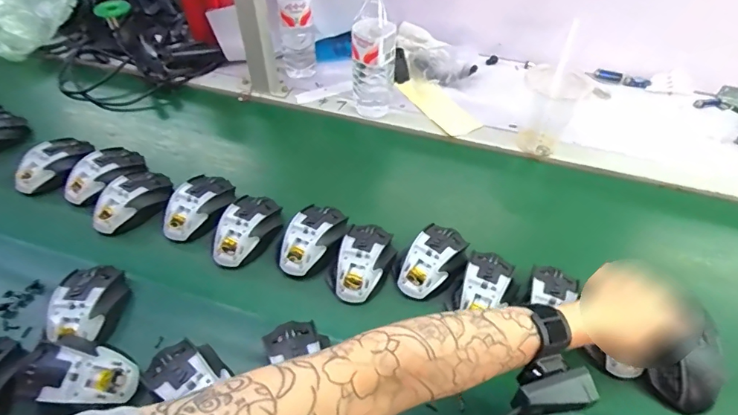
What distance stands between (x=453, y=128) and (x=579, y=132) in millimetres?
213

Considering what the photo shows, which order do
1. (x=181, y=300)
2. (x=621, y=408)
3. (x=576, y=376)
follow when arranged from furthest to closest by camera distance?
(x=181, y=300) → (x=621, y=408) → (x=576, y=376)

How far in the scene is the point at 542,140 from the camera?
750mm

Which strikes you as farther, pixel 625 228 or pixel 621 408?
pixel 625 228

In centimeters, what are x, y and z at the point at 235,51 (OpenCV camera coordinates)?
(-26.7, -31.2, 92.3)

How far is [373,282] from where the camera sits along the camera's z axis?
57.5 centimetres

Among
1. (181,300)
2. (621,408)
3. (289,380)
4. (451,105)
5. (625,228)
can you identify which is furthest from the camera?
(451,105)

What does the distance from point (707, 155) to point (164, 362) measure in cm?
86.8

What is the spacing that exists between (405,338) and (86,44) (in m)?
0.956

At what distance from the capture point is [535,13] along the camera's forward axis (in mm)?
921

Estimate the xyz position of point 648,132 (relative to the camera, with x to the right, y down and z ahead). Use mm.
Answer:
(490, -131, 809)

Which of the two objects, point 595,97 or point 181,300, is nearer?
point 181,300

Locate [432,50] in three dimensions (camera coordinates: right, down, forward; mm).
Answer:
(121, -298, 877)

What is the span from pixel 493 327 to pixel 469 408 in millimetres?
155

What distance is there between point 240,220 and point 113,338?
20.1 centimetres

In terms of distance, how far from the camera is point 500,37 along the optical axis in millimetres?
967

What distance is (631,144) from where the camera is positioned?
78.7cm

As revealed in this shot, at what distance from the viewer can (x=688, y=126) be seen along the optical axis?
825 mm

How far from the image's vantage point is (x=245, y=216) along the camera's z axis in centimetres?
62.3

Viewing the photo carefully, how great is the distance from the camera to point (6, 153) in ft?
2.429

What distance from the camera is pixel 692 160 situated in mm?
762

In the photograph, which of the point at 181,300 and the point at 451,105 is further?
the point at 451,105

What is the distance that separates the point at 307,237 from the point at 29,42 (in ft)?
2.668
